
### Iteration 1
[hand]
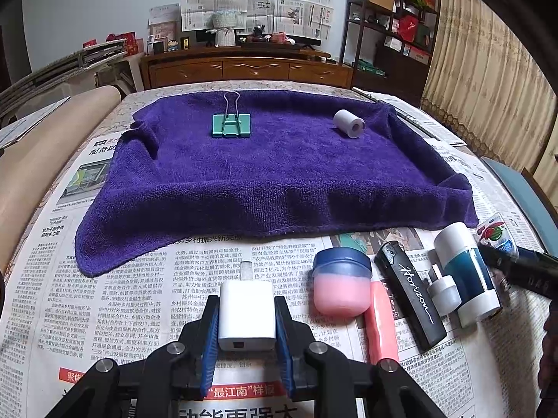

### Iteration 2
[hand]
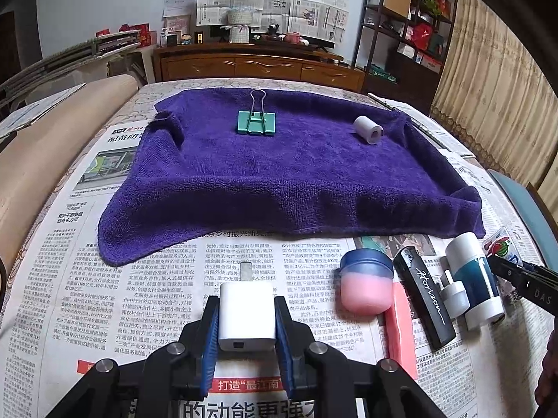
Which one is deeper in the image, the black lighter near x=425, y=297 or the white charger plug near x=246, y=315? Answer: the black lighter
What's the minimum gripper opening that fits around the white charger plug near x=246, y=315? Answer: 2.4 cm
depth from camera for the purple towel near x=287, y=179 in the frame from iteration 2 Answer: 14.1 cm
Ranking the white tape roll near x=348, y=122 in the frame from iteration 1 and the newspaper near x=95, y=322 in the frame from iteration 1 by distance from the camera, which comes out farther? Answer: the white tape roll
